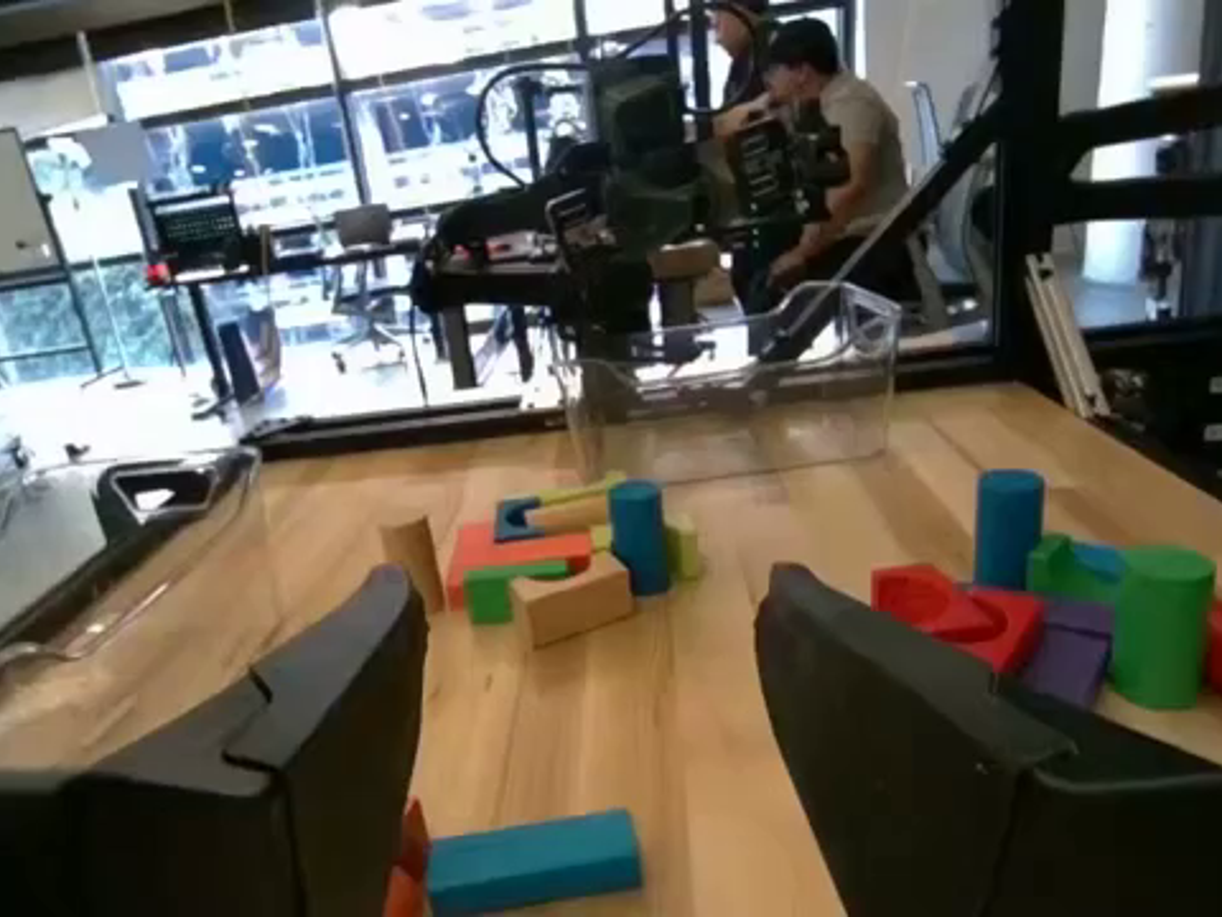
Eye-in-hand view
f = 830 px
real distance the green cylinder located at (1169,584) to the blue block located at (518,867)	25.7 centimetres
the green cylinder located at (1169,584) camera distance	29.9 centimetres
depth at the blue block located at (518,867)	27.6 centimetres
